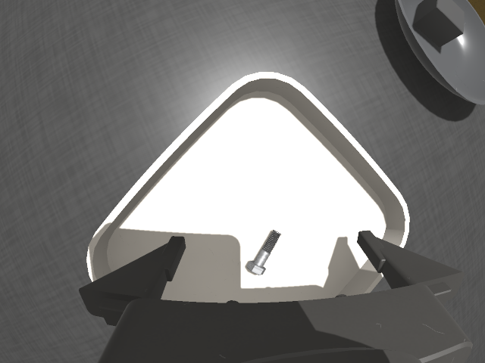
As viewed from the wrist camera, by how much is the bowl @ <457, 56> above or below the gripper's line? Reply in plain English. Shift 132mm up to line up.
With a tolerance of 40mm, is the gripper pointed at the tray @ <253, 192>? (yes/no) Yes
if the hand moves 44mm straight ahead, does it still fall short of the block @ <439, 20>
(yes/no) Yes
